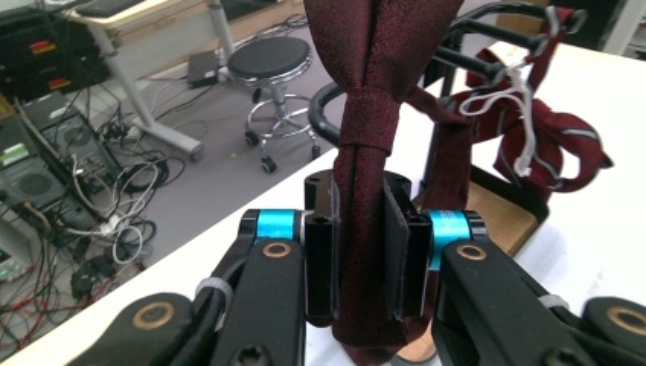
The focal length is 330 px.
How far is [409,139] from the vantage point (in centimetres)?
43.2

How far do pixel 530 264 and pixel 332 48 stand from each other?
0.963ft

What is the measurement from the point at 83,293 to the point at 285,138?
0.95m

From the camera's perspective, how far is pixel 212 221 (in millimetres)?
1244

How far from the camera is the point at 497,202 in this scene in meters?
0.33

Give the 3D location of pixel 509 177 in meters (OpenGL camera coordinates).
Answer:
(0.184, 0.005, -0.324)

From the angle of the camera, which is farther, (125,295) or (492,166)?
(492,166)

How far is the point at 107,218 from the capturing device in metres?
1.27

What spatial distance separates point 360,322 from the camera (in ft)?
0.31

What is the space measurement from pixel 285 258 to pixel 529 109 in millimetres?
245

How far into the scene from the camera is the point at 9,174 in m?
1.02

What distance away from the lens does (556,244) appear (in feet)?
0.99

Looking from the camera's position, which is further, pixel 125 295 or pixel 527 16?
pixel 125 295

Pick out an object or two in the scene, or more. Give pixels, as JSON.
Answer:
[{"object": "tie", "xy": [369, 115]}, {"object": "white string", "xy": [517, 98]}]

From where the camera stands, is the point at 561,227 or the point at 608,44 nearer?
the point at 561,227

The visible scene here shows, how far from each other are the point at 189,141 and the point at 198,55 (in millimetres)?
1042

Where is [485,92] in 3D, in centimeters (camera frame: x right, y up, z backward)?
(11.7, 6.6, -23.9)

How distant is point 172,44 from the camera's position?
159.4 centimetres
